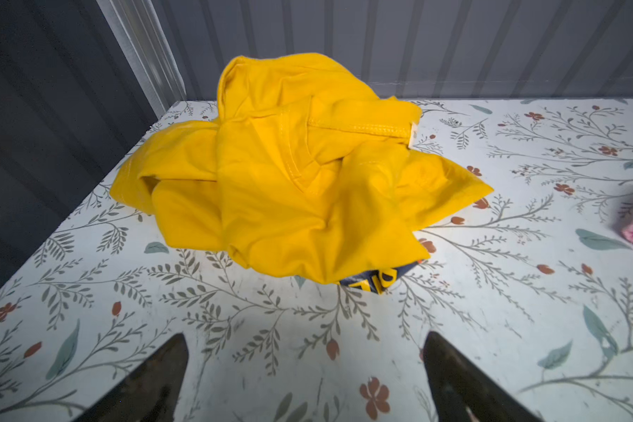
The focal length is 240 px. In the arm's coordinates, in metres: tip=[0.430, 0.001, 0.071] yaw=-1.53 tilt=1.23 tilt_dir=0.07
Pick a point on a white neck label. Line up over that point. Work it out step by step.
White neck label: pixel (413, 133)
Going straight down, the gripper lands at: (310, 380)
Gap right in the picture ~ 0.082 m
Gap up in the picture ~ 0.130 m
Picture right, in the arm's axes = (cos(yaw), sin(yaw)) = (cos(-1.53), sin(-1.53)) = (0.041, -0.999)
Picture up, in the arm's axes = (-sin(yaw), cos(yaw)) = (0.999, 0.041)
Move = gap right * picture right + gap up * picture up = 0.082 * (0.041, -0.999) + 0.130 * (0.999, 0.041) = (0.133, -0.077) m
Goal = tip + move = (0.430, 0.001) + (0.133, -0.077) = (0.563, -0.076) m
Length of the move = sqrt(0.133**2 + (-0.077)**2) = 0.154 m
Lined up before moving (within 0.02 m)? 0.154 >= 0.02, so no
